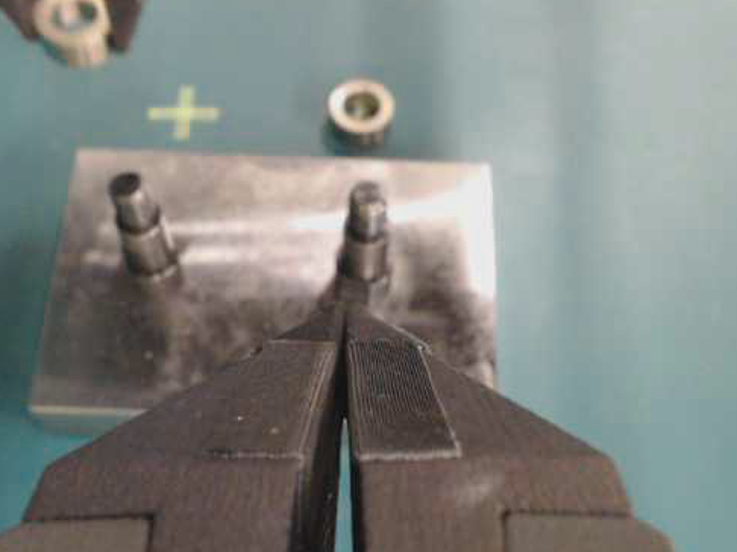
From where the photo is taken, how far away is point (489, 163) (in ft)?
1.24

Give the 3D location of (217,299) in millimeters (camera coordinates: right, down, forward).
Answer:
(-50, 8, 322)

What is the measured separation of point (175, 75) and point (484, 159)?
0.426 ft

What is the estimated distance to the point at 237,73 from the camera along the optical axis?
39.5 cm

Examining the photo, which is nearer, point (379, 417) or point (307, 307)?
point (379, 417)

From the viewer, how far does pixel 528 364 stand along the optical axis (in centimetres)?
33.8

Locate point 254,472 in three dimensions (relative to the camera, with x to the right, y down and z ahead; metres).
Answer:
(-0.010, 0.017, 0.083)

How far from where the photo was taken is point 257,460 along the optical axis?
8.5 cm

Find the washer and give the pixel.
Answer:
(70, 23)

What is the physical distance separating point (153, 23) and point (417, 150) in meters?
0.13

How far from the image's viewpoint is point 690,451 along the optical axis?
325 millimetres

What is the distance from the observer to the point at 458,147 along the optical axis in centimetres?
38.1

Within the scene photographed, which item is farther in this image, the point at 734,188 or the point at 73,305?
the point at 734,188

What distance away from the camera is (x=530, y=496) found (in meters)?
0.08

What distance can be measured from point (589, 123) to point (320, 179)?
11.7 centimetres

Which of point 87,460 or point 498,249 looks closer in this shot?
point 87,460

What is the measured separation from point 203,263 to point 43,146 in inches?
3.81

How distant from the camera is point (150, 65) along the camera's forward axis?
39.5 cm

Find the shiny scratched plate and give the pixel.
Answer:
[241,307]
